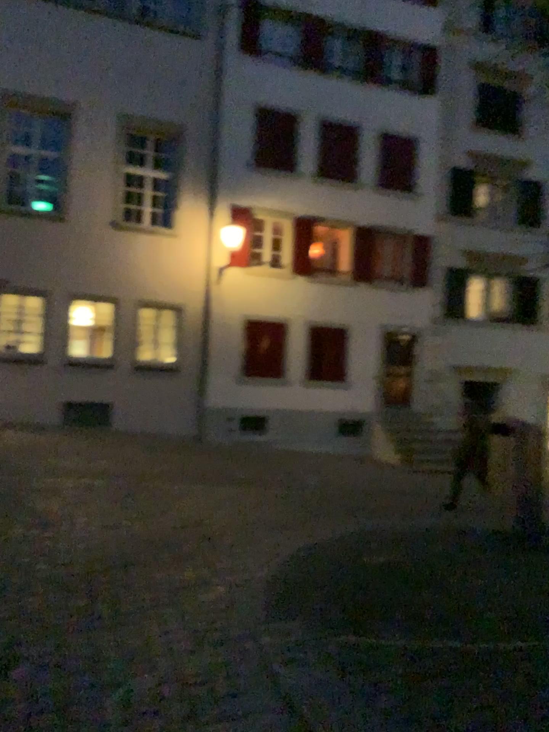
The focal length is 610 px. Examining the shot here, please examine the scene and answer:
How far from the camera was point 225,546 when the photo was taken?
4.85 metres

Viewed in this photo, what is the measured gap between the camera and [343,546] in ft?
15.6

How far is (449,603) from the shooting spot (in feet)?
12.3

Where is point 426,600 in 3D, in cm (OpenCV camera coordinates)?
(94, 149, 377)

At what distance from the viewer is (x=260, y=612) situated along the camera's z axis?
3482mm

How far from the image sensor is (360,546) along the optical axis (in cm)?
484

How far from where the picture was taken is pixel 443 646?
304 centimetres

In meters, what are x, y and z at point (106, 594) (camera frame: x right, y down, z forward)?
(-0.99, 1.40, 3.64)

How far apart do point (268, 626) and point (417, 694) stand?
974 mm

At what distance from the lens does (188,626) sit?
129 inches

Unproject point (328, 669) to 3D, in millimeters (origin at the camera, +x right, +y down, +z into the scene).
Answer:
(240, 1349, 2666)

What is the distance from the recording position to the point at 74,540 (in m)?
4.59

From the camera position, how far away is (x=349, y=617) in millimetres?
3367

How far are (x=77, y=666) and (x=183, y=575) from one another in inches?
56.5
